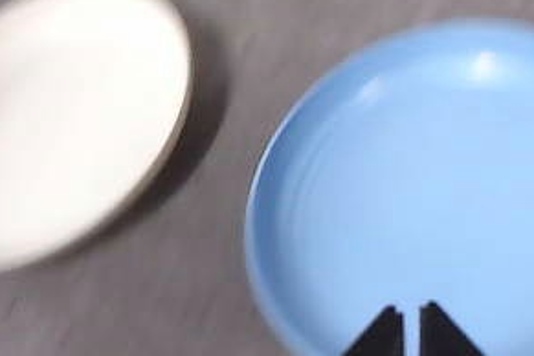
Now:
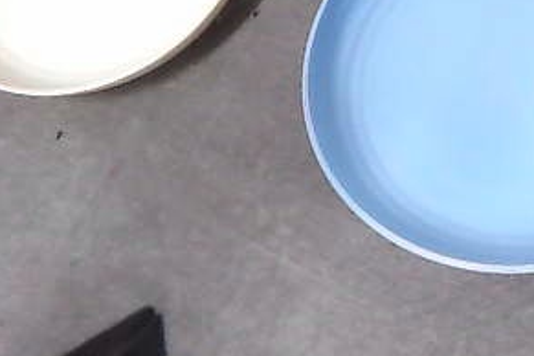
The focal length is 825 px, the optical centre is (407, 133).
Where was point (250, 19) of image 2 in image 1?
[192, 180]
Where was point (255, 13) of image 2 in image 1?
[197, 175]
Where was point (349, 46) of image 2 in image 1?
[291, 198]
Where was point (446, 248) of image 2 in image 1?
out of view
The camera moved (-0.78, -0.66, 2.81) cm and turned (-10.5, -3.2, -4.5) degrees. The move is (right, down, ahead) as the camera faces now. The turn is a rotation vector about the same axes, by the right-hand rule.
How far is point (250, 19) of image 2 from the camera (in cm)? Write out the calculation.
Same point in image 1: (192, 180)
Lens distortion: small
With the camera's turn undone = (192, 180) rotated by (10.5, 3.2, 4.5) degrees = (242, 13)
Parallax in x = 242 - 250 = -8 px, too small to triangulate
Estimated depth ≈ 43.8 cm
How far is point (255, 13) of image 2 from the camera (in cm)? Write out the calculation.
Same point in image 1: (197, 175)
Lens distortion: small
With the camera's turn undone = (197, 175) rotated by (10.5, 3.2, 4.5) degrees = (247, 9)
Parallax in x = 247 - 255 = -8 px, too small to triangulate
Estimated depth ≈ 44.0 cm
